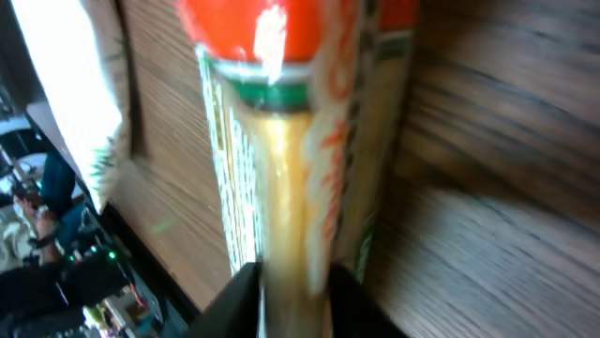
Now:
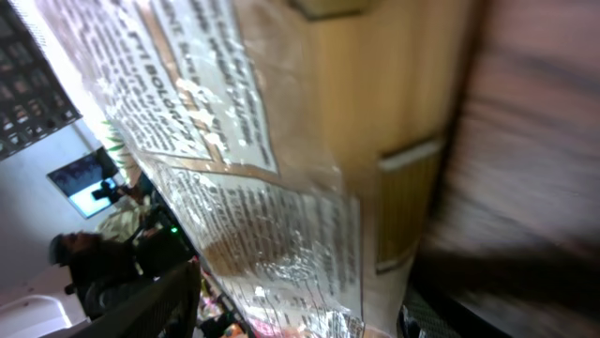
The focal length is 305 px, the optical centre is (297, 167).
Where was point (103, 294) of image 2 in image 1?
[23, 324]
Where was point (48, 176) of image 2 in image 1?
out of view
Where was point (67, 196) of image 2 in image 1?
out of view
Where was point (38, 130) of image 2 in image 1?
out of view
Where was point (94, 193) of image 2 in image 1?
out of view
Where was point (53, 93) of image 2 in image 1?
out of view
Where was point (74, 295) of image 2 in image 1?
out of view
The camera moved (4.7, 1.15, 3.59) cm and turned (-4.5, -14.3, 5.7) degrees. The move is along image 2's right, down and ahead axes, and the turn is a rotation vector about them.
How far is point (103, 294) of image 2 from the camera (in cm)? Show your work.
Same point in image 1: (23, 324)
Lens distortion: small
Corrected for the turn = (23, 324) rotated by (4.5, 14.3, -5.7) degrees = (155, 292)
Disparity in x = 155 − 103 = 52 px
Pixels from centre = 155 − 297 = -142 px
Depth = (focal length × move right − pixels from centre × move ahead) ÷ disparity = (305 × 4.7 − (-142) × 3.59) ÷ 52 = (1433.5 − (-509.78)) ÷ 52 = 1943.28 ÷ 52 = 37.4 cm
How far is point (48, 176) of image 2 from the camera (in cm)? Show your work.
Same point in image 1: out of view, so can't triangulate
Depth by eye ≈ 257.4 cm
